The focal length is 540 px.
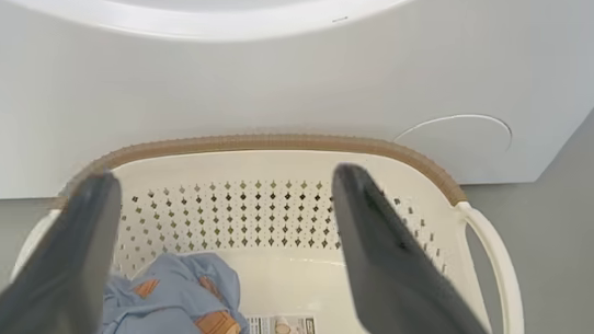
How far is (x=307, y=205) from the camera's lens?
443mm

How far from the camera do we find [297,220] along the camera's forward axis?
18.13 inches

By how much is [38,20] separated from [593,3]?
331 millimetres

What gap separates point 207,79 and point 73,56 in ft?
0.285

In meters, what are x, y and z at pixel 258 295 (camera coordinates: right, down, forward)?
(-0.033, 0.104, 0.461)

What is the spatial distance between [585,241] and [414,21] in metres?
0.297

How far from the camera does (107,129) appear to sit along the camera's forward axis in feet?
1.270

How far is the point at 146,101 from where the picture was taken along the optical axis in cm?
36.5

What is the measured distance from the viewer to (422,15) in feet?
1.054

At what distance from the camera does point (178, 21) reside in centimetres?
31.5

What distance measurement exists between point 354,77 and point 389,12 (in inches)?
2.37

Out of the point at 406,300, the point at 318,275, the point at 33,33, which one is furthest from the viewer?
the point at 318,275

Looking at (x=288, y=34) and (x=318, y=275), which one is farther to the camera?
(x=318, y=275)

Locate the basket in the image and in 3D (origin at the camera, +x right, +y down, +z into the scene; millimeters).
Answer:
(266,145), at (-21, -15, 384)

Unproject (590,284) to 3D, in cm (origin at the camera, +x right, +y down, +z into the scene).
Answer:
(24.3, 9.6, 48.8)

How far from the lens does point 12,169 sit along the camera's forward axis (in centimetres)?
42.1

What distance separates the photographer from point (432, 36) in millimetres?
338

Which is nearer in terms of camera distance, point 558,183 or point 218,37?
point 218,37
